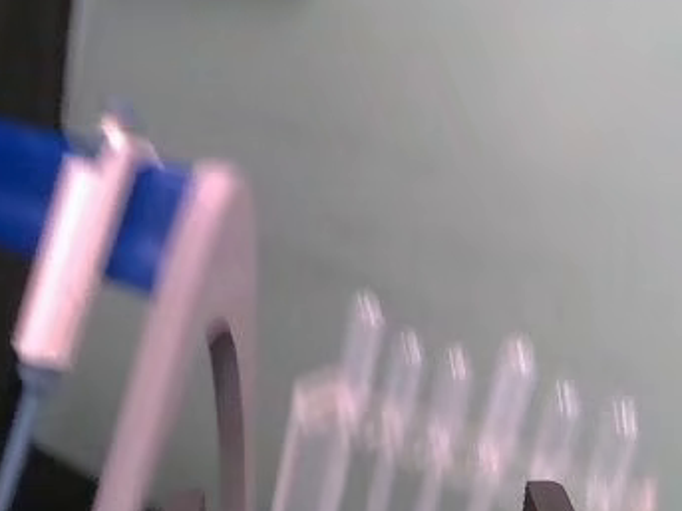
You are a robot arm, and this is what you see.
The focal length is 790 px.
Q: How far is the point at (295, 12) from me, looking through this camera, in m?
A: Maybe 0.830 meters.
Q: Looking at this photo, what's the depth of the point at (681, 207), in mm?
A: That's 662 millimeters.
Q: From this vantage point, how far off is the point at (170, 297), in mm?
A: Estimated at 380 millimeters.
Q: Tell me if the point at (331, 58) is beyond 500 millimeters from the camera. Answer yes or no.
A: Yes.
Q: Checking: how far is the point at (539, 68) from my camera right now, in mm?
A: That's 711 millimeters.
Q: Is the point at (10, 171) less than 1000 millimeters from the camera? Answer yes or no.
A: Yes.
